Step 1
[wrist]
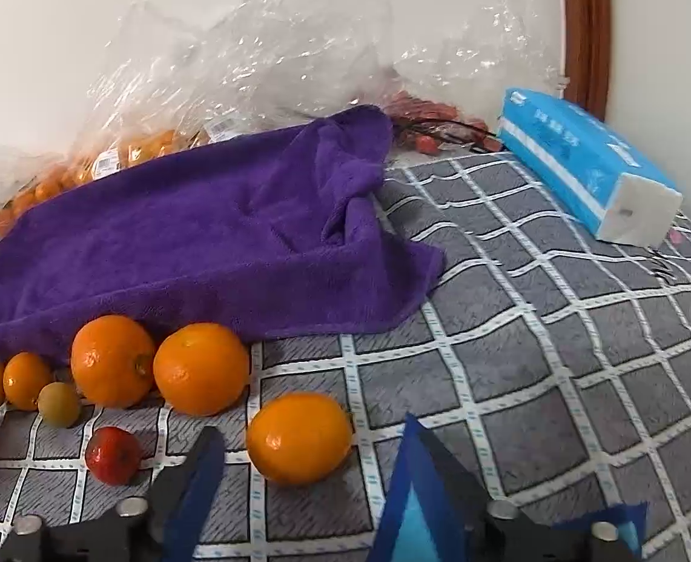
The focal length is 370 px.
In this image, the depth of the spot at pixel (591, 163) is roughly 20 centimeters.
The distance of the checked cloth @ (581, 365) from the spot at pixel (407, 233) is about 13 centimeters.
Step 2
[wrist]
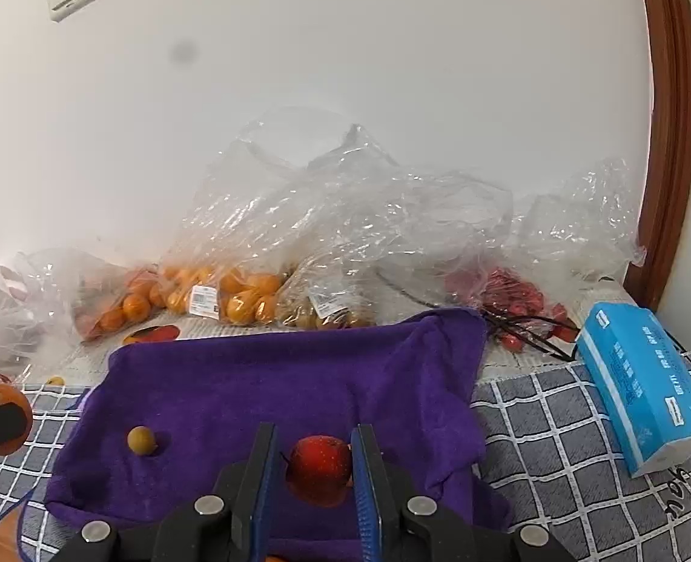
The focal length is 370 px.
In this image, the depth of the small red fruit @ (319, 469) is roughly 10 centimeters.
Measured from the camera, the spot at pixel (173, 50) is 37 centimeters away.
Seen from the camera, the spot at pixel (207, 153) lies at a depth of 45 centimeters.
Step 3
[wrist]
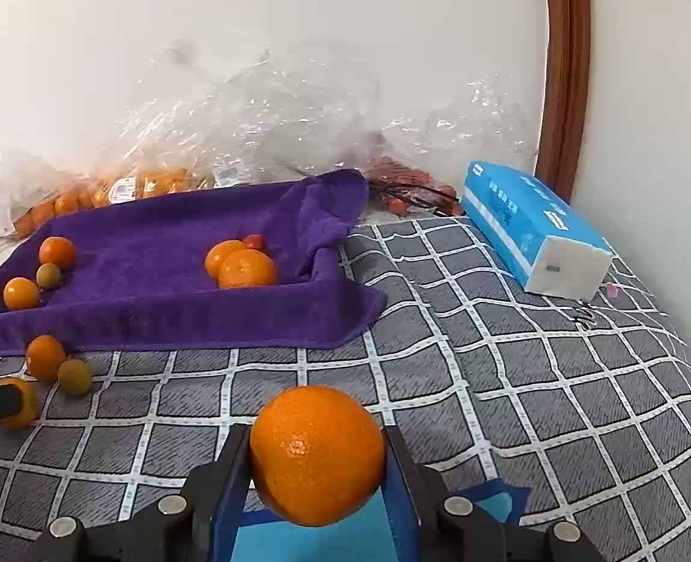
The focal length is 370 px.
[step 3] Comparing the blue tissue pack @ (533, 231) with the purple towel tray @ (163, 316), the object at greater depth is the blue tissue pack.
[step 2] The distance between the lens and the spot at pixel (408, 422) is 29 centimeters.
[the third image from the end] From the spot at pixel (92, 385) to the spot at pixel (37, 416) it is 6 centimeters.
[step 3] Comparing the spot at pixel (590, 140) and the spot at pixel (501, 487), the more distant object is the spot at pixel (590, 140).
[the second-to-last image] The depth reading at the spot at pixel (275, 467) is 9 centimeters.
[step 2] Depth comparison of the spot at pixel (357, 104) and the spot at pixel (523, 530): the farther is the spot at pixel (357, 104).
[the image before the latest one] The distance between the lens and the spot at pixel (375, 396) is 31 centimeters.
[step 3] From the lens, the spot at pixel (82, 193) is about 47 centimeters away.
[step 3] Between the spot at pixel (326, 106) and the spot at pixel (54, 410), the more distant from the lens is the spot at pixel (326, 106).
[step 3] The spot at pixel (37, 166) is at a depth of 38 centimeters.
